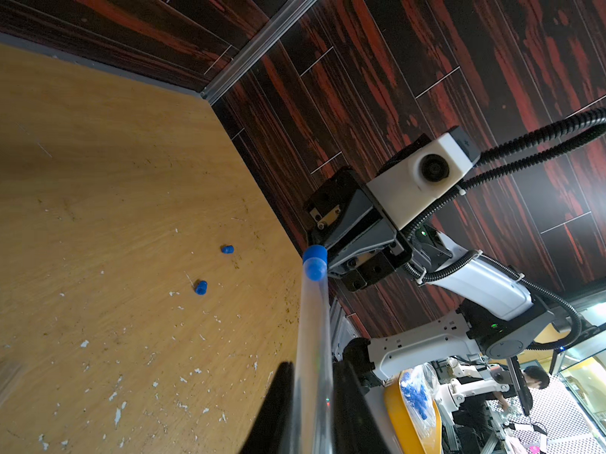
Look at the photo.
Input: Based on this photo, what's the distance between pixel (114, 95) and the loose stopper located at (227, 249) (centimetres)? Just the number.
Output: 33.4
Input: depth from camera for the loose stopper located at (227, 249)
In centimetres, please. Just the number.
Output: 53.5
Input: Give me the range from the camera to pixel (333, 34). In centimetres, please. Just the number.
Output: 65.8
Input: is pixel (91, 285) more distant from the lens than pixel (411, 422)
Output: Nope.
